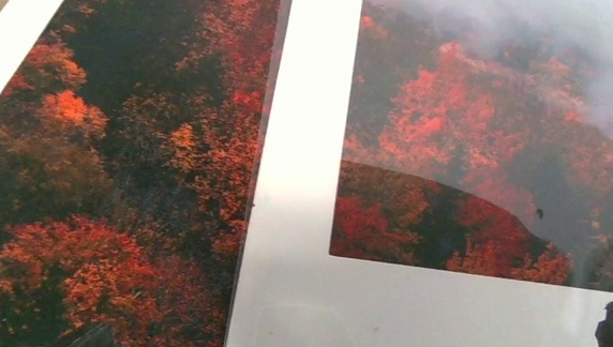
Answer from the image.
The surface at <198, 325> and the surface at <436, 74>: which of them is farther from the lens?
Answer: The surface at <436, 74>.
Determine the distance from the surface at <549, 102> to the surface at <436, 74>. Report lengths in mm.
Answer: 40 millimetres.
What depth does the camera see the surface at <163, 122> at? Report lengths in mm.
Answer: 154 millimetres.
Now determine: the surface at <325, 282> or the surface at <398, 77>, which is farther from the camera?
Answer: The surface at <398, 77>.
